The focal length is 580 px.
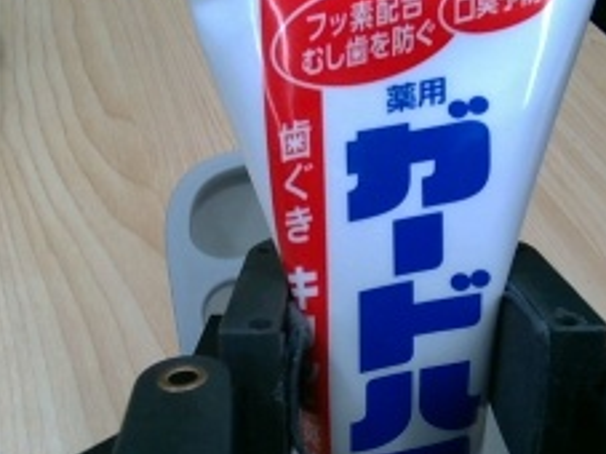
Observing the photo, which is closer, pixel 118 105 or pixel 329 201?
pixel 329 201

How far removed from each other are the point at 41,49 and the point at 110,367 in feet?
0.722

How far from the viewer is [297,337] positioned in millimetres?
77

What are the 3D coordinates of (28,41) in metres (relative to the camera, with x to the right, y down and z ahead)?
(-0.167, -0.113, 0.366)

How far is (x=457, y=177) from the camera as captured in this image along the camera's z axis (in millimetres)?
71

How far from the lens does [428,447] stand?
8.4cm

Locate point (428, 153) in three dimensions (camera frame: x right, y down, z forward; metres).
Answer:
(0.015, -0.009, 0.069)

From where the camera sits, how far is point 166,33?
0.380 meters

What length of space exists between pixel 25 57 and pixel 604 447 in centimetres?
37.4

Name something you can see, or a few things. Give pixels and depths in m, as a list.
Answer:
- white toothpaste tube [404, 185]: 0.070 m

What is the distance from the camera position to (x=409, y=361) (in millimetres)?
79

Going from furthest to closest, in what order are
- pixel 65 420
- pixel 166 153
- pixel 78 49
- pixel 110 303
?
pixel 78 49 > pixel 166 153 > pixel 110 303 > pixel 65 420

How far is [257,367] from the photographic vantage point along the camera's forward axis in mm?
72

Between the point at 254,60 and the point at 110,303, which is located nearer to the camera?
the point at 254,60

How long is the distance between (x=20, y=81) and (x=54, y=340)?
17.4 centimetres

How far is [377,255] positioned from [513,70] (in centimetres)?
2.8

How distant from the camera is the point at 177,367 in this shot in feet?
0.229

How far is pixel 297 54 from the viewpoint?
0.213ft
